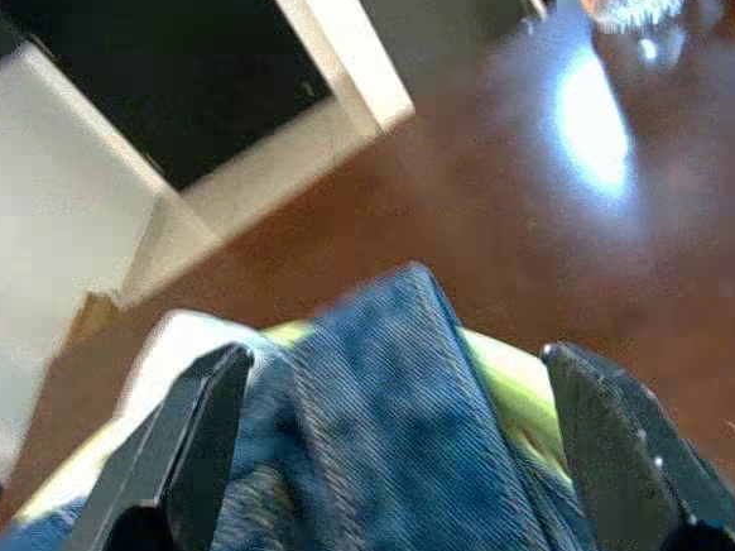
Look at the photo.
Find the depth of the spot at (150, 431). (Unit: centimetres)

7.8

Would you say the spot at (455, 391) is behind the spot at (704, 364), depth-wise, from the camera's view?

no

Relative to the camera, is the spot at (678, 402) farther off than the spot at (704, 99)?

no

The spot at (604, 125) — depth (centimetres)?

35.0

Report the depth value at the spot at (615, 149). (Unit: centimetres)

32.7

